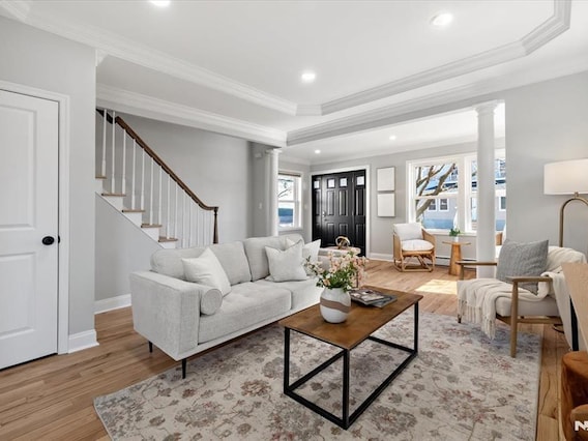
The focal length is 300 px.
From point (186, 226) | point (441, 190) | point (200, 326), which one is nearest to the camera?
point (200, 326)

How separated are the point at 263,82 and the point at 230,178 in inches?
104

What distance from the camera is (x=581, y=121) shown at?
2769 mm

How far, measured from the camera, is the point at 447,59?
2976 millimetres

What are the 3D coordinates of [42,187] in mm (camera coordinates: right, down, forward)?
(-1942, -254, 2426)

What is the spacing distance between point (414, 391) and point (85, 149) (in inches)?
122

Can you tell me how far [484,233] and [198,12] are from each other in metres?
3.54

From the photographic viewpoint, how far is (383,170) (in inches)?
264

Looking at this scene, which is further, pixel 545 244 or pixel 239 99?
pixel 239 99

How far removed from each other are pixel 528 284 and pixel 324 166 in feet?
18.9

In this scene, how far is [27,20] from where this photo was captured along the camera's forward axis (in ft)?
7.64

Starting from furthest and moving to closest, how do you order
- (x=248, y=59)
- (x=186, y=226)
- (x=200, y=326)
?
1. (x=186, y=226)
2. (x=248, y=59)
3. (x=200, y=326)

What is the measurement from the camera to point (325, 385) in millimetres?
1949

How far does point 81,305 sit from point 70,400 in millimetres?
886

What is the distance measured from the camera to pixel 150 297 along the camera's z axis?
2.23 meters

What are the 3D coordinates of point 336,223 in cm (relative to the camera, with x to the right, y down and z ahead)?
(111, 6, 765)

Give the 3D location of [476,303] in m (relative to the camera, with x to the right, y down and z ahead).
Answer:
(1.57, 0.71, 2.52)

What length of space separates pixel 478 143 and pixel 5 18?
4410mm

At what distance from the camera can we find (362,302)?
2162mm

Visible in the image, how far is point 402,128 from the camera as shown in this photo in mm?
4938

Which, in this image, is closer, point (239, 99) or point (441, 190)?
point (239, 99)

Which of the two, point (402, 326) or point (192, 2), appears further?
point (402, 326)

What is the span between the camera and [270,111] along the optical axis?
168 inches
